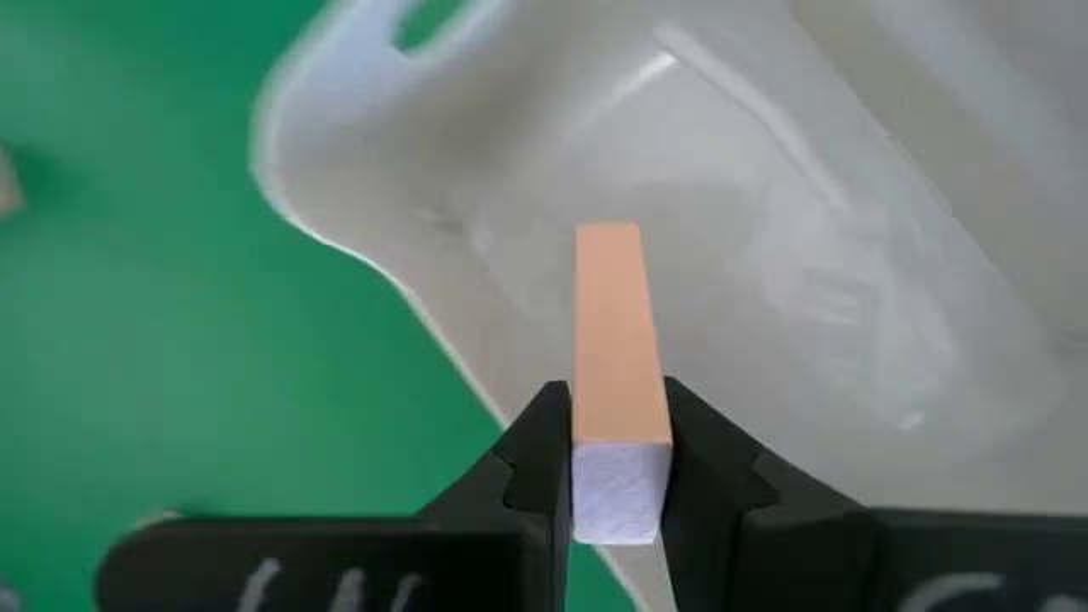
the tan-peach bar at (614, 332) grip opening: 15 millimeters
viewer distance to the grey tray at (816, 255): 164 millimeters
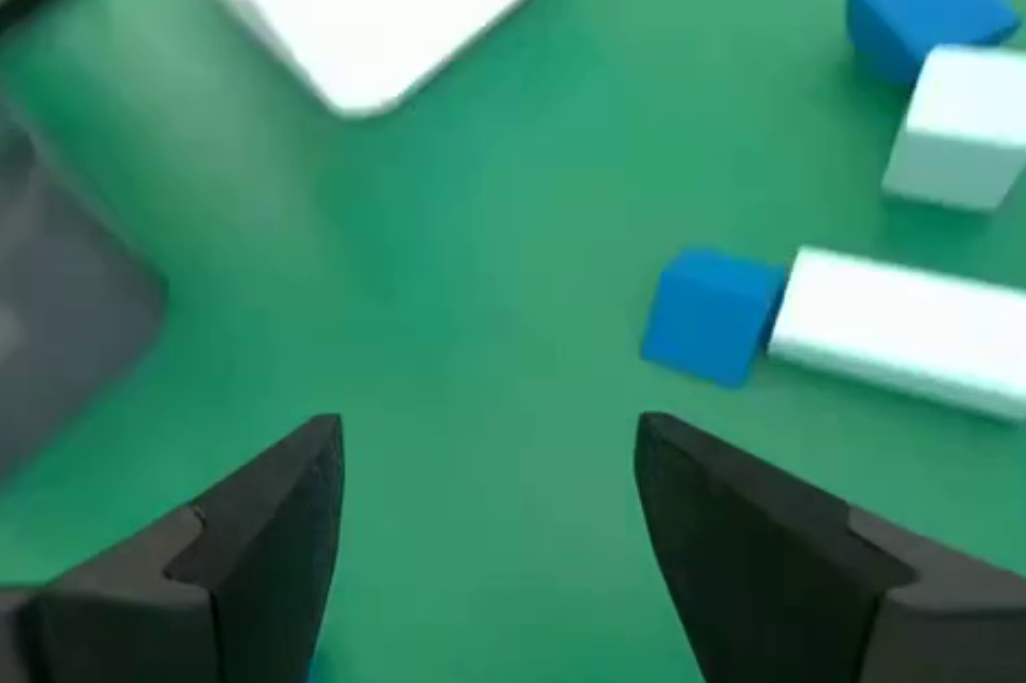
the blue cube at (712, 317) grip opening: 31 millimeters
viewer distance to the pale block at (969, 124): 183 millimeters
